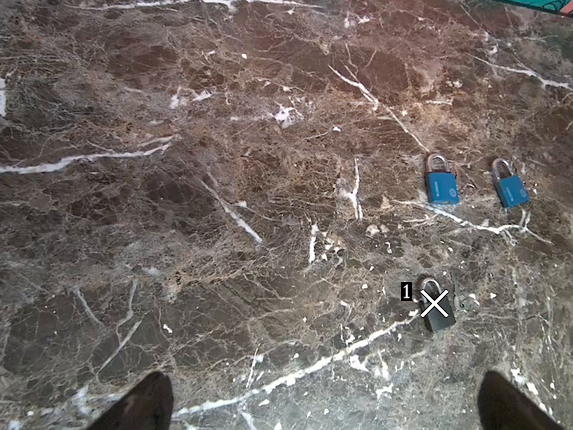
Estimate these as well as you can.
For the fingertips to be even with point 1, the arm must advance 0.192m.
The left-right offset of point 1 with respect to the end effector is 0.122m right.
